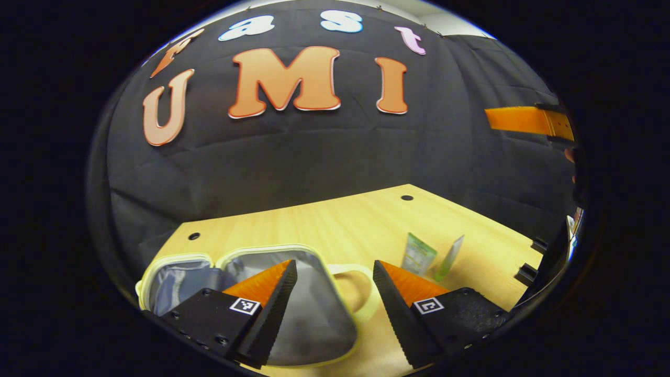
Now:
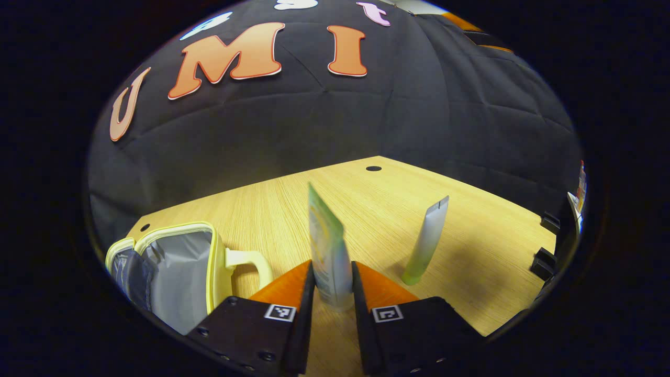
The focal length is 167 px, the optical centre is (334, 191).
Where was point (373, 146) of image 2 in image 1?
[405, 176]
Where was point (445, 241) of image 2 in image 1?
[458, 257]
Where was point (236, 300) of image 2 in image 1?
on the gripper
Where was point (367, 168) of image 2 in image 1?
[402, 197]
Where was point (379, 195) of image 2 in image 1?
[415, 222]
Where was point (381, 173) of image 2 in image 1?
[414, 202]
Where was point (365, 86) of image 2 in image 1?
[404, 122]
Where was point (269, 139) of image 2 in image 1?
[325, 167]
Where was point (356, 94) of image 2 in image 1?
[397, 131]
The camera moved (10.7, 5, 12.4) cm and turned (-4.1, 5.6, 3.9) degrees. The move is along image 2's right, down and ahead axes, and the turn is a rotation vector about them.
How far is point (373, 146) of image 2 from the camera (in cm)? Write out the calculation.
In image 1: (405, 176)
Lens distortion: too large to triangulate
Depth by eye ~ 68.3 cm
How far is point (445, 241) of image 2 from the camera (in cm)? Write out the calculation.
In image 1: (458, 257)
Lens distortion: too large to triangulate
Depth by eye ~ 22.0 cm
